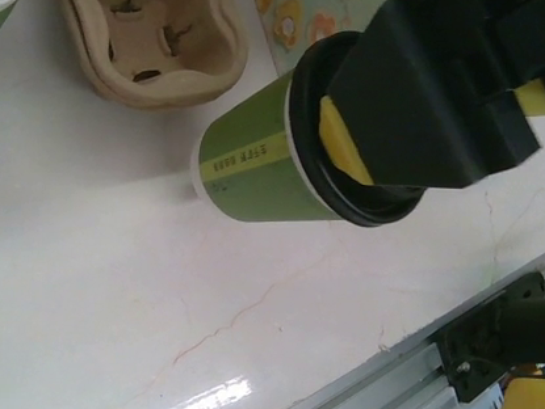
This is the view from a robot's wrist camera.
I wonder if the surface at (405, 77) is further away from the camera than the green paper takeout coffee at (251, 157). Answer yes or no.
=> no
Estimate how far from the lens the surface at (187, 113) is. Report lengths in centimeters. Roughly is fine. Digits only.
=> 36
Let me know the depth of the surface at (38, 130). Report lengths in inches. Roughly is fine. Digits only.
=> 12
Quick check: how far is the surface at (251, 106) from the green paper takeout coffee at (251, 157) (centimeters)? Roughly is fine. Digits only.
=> 3
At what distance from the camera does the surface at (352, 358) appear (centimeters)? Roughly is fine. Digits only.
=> 41
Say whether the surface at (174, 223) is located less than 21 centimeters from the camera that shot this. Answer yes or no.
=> no
